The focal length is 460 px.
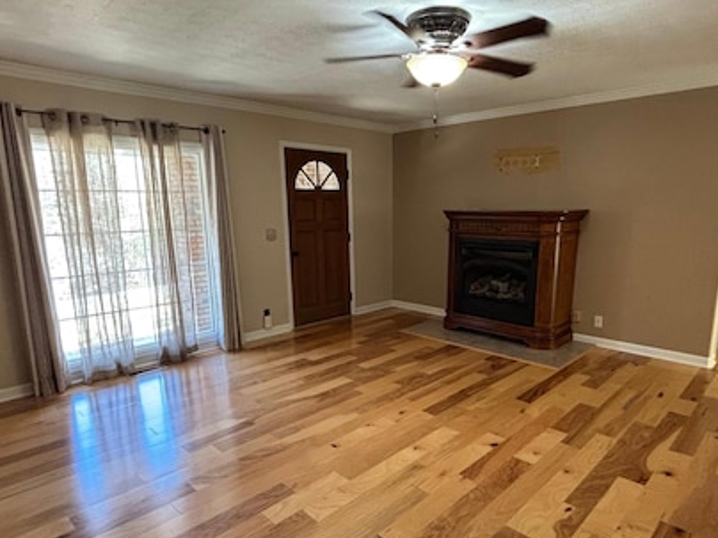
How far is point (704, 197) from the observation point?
3768mm

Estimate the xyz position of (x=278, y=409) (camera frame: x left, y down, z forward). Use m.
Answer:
(0.58, 1.03, 3.29)

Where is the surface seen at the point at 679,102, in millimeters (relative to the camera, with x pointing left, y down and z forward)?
(-2703, -1378, 3856)

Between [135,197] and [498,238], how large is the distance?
338cm

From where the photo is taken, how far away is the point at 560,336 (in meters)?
4.47

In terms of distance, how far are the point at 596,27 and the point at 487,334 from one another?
302 cm

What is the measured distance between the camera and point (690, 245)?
3.86 meters

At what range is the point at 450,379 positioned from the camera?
12.3ft

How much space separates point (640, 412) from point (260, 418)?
2633mm

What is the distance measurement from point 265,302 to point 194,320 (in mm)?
812

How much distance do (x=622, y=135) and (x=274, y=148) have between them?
3.41 meters

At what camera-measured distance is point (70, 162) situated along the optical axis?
12.2 ft

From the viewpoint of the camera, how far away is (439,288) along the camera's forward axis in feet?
19.5

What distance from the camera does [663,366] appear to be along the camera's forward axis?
3.87 meters

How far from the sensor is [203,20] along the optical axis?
2.68 metres

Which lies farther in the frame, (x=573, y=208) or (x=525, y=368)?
(x=573, y=208)

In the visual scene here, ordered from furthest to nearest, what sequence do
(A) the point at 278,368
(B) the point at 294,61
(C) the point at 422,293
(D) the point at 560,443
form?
1. (C) the point at 422,293
2. (A) the point at 278,368
3. (B) the point at 294,61
4. (D) the point at 560,443

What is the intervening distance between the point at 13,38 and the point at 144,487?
2.73 metres

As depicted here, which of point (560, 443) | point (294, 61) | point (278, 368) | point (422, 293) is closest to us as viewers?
point (560, 443)

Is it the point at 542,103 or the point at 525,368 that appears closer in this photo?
the point at 525,368

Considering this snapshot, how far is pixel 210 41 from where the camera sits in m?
3.02

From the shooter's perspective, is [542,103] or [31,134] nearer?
[31,134]

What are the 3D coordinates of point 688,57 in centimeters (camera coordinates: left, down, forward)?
(-228, -144, 319)
